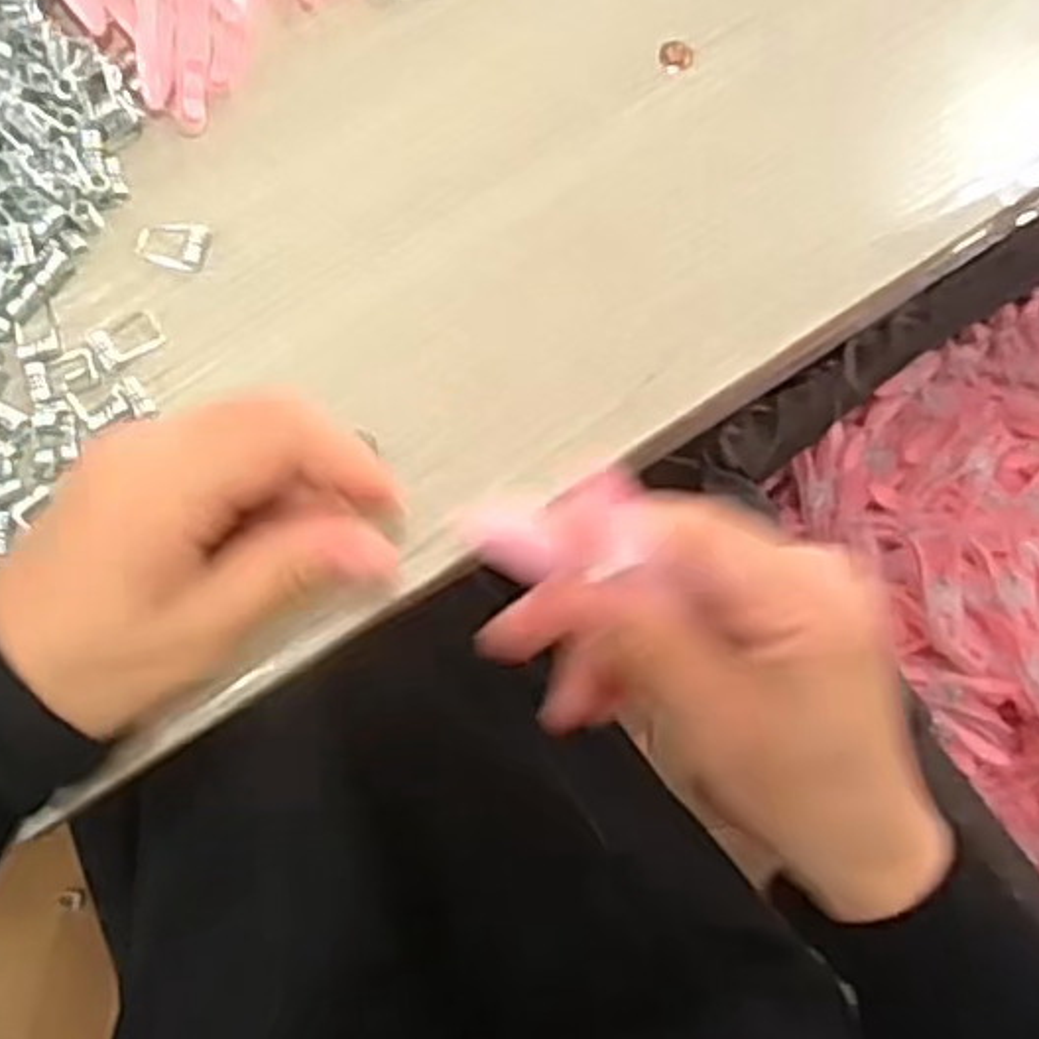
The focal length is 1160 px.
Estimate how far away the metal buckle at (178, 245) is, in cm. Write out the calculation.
Edges: (135, 247), (209, 247)
Physical size ≈ 2.5 cm
Apparent size = 209 − 135 = 74 px
Depth = focal length × physical size / apparent size = 1160 × 2.5 / 74 = 39.2 cm
